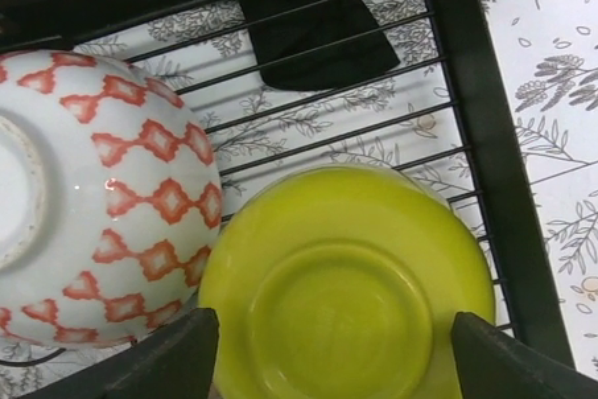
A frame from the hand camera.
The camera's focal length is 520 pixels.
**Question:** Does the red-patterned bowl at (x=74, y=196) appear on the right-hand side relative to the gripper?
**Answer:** No.

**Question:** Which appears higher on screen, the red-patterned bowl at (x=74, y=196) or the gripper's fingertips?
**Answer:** In the photo, the red-patterned bowl at (x=74, y=196) appears higher than the gripper's fingertips.

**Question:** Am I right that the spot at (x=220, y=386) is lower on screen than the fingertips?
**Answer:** Yes.

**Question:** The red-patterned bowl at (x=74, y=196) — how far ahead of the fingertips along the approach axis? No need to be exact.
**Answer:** Still 0.03 m.

